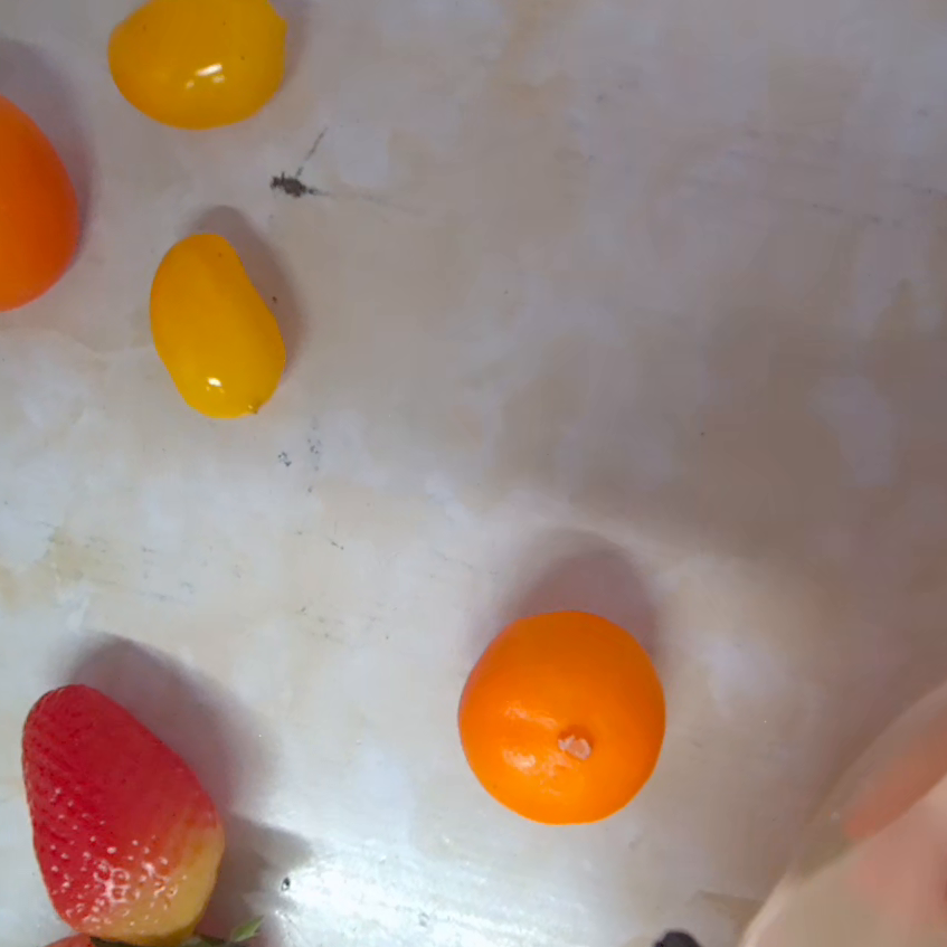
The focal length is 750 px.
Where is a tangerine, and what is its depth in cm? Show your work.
Location: (560, 702)
Opposite edges: (458, 718), (664, 718)
Size in the image = 664 - 458 = 206 px
Actual size: about 4.4 cm
Depth = focal length * actual size / size in the image = 750 * 4.4 / 206 = 16.0 cm
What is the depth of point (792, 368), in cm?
17.2
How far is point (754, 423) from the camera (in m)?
0.173
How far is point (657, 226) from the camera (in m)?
0.172
